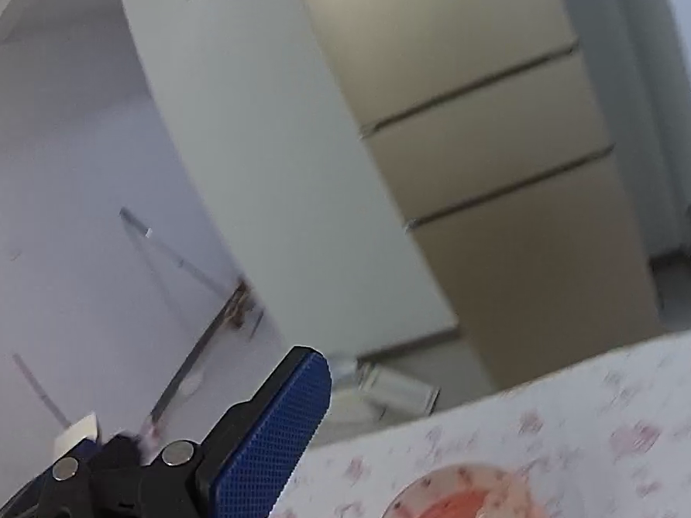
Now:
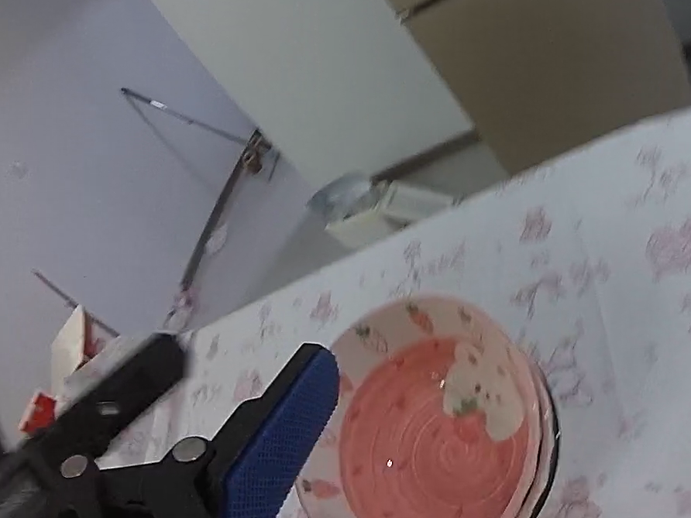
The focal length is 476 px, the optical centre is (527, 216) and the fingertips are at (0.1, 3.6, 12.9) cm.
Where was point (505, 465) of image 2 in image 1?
out of view
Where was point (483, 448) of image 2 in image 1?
out of view
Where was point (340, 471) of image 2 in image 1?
out of view
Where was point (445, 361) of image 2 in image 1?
[477, 505]
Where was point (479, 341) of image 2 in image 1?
[504, 491]
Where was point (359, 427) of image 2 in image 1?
out of view
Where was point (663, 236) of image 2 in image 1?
[621, 432]
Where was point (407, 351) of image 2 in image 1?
[452, 498]
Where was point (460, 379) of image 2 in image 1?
[486, 517]
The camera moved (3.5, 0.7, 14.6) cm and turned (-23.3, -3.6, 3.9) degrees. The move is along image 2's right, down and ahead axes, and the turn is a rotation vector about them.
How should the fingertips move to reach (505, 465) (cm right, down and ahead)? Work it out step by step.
Match in image 1: out of view, so can't triangulate
Estimated depth: about 19.4 cm
Right of the camera: about -1.0 cm
Down from the camera: about 11.2 cm
From the fingertips = (right, down, depth) - fingertips = (-1.0, 11.2, 19.4) - (0.1, 3.6, 12.9) = (-1.1, 7.6, 6.5) cm
Is that point where the fingertips would close? no
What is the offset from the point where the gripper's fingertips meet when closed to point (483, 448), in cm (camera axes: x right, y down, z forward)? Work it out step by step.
Match in image 1: out of view, so can't triangulate
Estimated depth: about 20.7 cm
Right of the camera: about -2.1 cm
Down from the camera: about 11.1 cm
From the fingertips = (right, down, depth) - fingertips = (-2.1, 11.1, 20.7) - (0.1, 3.6, 12.9) = (-2.2, 7.5, 7.8) cm
Is that point where the fingertips would close? no
